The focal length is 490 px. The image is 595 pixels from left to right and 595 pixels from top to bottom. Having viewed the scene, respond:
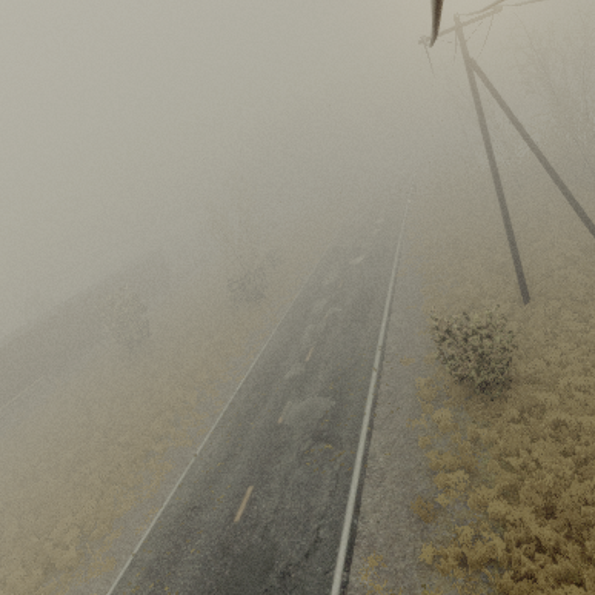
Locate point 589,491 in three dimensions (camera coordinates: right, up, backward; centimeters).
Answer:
(665, -443, -1290)

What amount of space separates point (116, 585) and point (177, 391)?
1234 cm

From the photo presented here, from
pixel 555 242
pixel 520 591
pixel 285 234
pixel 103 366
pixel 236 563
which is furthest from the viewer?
pixel 285 234

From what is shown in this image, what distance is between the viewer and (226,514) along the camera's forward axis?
16372mm

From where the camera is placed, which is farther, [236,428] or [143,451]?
[143,451]

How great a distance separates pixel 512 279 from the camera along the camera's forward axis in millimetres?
25182

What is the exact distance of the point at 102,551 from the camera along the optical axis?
56.1 feet

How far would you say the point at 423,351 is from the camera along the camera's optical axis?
22355 millimetres

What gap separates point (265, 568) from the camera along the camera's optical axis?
1384cm

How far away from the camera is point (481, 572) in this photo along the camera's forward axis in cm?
1212

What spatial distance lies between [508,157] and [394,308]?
801 inches

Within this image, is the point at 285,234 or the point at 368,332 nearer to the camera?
the point at 368,332

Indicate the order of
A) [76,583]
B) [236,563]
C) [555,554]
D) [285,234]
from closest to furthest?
[555,554]
[236,563]
[76,583]
[285,234]

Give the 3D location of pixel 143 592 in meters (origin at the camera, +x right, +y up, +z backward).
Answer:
(-4.53, -8.46, -14.50)

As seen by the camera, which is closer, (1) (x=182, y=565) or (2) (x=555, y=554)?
(2) (x=555, y=554)
